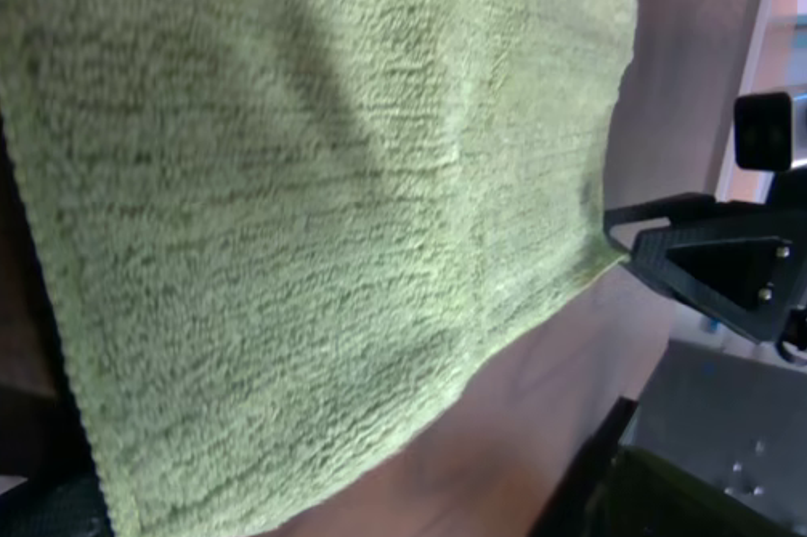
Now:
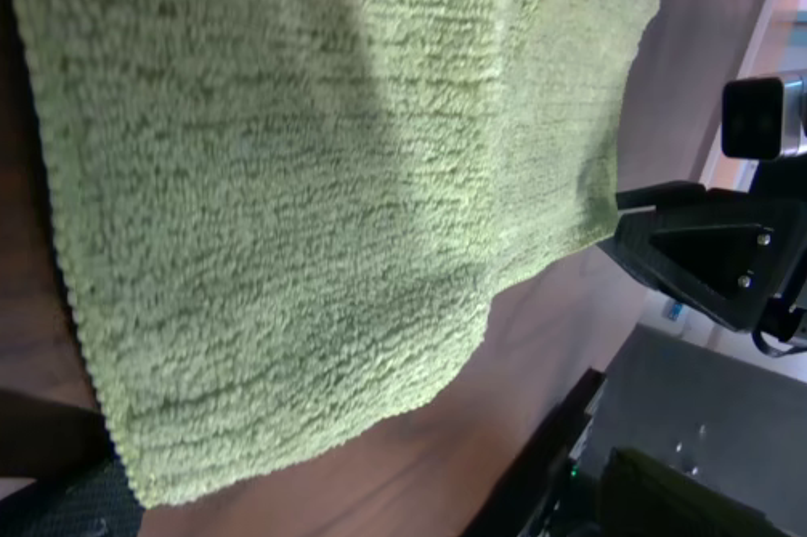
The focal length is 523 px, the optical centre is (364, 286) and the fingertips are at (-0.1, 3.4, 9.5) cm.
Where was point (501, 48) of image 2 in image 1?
[456, 136]
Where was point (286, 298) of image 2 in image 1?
[275, 390]
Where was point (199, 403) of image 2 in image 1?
[205, 503]
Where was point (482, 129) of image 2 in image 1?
[443, 208]
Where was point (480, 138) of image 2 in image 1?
[442, 217]
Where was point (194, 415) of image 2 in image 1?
[201, 517]
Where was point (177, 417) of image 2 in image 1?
[185, 522]
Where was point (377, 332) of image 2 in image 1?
[357, 412]
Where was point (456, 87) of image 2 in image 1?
[415, 175]
